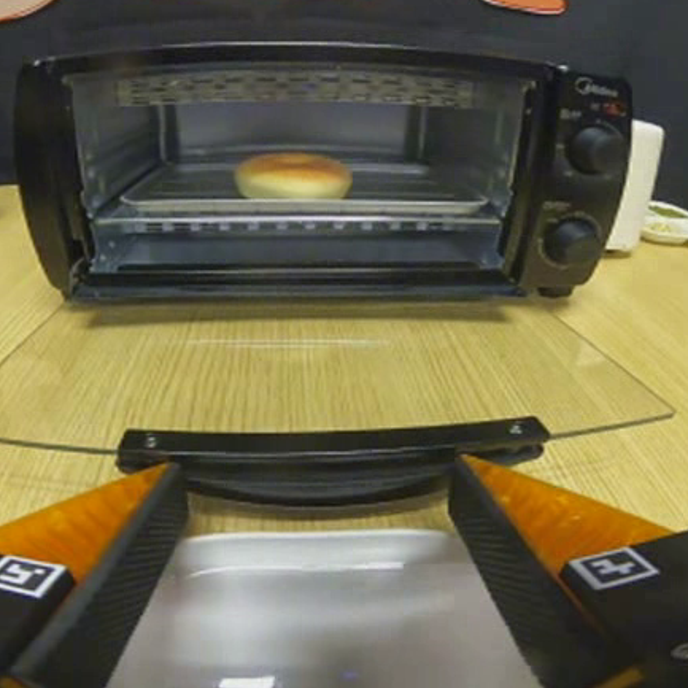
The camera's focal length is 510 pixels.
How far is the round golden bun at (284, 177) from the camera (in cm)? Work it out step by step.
Actual size ~ 7.8 cm
Edge pixels: (234, 177), (351, 177)
Size in pixels = 351 - 234 = 117 px
Depth = focal length * actual size / size in pixels = 510 * 7.8 / 117 = 34.0 cm
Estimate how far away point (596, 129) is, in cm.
26.1
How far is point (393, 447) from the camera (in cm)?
16.3
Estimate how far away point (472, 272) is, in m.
0.329
